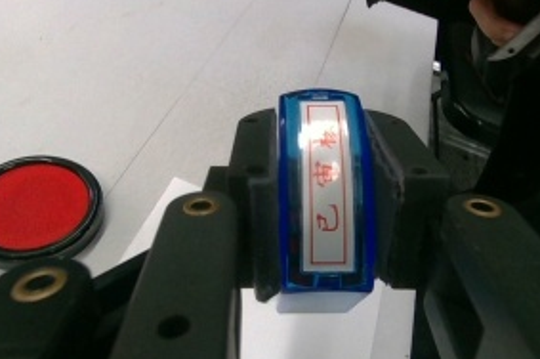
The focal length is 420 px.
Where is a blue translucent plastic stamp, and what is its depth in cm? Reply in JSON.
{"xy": [327, 245], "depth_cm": 9.6}
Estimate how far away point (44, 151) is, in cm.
25.8
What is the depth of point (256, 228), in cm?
8.9
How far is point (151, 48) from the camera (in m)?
0.34
